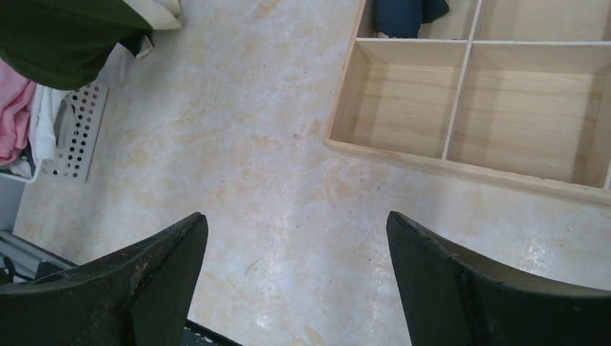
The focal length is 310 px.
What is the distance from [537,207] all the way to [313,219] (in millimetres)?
216

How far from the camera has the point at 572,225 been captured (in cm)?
25.9

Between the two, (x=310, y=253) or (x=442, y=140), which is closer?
(x=442, y=140)

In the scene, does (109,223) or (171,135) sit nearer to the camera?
(171,135)

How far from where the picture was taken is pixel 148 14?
45.7 centimetres

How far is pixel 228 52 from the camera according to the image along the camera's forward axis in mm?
465

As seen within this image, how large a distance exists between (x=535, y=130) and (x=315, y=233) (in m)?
0.238

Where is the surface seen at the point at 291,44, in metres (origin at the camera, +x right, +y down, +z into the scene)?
(-0.019, -0.175, 0.416)

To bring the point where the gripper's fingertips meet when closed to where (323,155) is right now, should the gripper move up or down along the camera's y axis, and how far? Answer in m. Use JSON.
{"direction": "up", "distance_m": 0.044}

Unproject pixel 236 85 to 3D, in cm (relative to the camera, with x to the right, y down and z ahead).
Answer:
(-9.9, -12.9, 44.7)

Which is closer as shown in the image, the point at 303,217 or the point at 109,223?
the point at 303,217

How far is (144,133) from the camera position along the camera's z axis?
20.52 inches

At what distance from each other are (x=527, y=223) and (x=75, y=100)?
67.4 centimetres

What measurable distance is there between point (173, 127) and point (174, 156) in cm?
4.7

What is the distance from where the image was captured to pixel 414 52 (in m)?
0.310

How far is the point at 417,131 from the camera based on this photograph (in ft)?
1.058

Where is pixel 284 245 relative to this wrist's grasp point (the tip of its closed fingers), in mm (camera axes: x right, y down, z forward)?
(-22, 64, 225)

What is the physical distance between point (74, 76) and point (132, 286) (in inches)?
19.63

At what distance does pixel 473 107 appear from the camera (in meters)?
0.302

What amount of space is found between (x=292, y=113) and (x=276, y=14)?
154mm

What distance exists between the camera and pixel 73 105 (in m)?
0.535

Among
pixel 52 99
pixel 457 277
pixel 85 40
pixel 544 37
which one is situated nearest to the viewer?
pixel 457 277

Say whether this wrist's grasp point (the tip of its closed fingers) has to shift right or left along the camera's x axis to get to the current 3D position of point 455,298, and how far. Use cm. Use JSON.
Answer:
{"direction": "right", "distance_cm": 4.4}

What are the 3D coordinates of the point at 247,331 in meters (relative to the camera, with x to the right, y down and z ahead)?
(-0.071, 0.190, 0.378)

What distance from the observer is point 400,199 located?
1.060 ft

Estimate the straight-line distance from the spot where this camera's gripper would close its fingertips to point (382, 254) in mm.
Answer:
202

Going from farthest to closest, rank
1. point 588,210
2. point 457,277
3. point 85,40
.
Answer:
1. point 85,40
2. point 588,210
3. point 457,277
